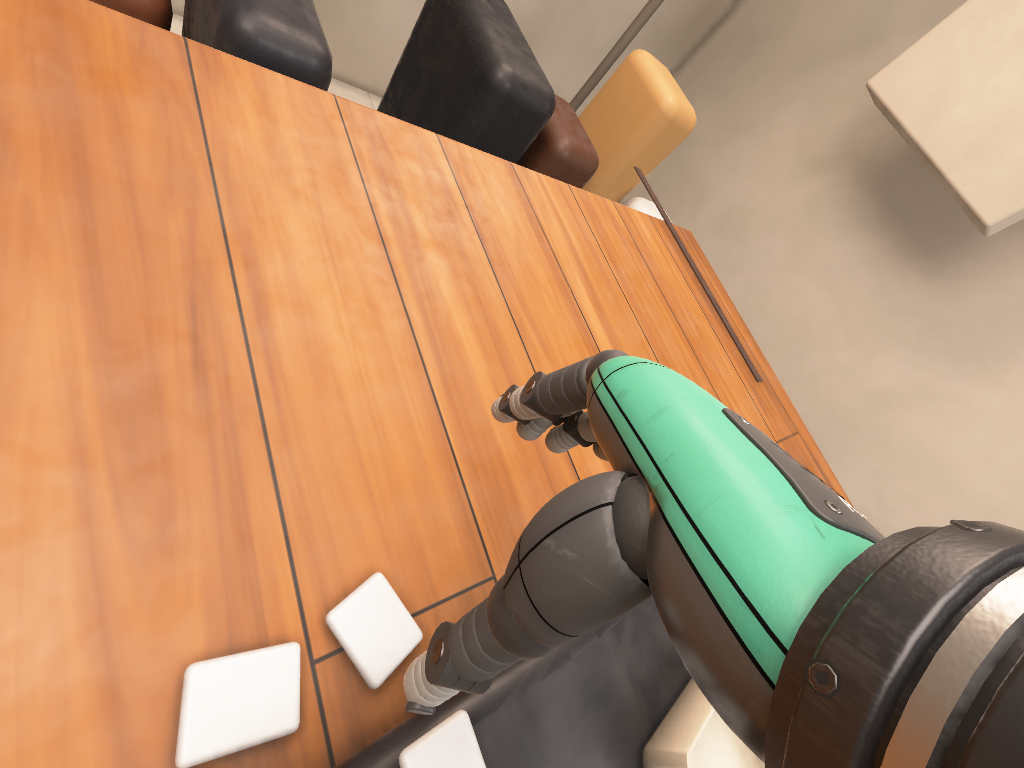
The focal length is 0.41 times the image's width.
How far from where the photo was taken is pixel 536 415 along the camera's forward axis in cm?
19.0

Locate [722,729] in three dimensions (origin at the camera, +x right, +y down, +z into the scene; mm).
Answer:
(160, 263, 338)

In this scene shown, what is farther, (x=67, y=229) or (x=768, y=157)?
(x=768, y=157)

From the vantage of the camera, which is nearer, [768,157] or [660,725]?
[660,725]

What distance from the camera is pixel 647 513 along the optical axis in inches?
3.59

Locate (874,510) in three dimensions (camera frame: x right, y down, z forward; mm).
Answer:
(1498, 523, 1835)

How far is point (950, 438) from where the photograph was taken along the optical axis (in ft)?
5.439

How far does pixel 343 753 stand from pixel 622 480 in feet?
0.778

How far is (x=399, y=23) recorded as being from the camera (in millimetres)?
1669

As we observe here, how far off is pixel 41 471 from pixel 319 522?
5.10 inches

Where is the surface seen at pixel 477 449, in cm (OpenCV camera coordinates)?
(-2.9, 5.5, 37.3)

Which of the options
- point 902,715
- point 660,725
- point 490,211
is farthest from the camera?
point 490,211

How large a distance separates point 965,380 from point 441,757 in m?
2.205

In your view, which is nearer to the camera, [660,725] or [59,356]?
[59,356]

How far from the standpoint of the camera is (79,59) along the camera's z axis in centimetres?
31.8

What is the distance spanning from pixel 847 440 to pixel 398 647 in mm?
2208

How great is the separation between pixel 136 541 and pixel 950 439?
2325mm

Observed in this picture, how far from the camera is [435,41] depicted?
42.30 inches

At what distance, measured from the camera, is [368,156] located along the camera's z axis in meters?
0.463

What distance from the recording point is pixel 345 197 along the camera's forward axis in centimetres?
41.5

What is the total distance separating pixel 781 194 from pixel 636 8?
1038 millimetres

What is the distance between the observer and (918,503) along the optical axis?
173.4 cm

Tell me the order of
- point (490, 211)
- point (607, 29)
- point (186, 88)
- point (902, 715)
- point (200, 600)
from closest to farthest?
1. point (902, 715)
2. point (200, 600)
3. point (186, 88)
4. point (490, 211)
5. point (607, 29)
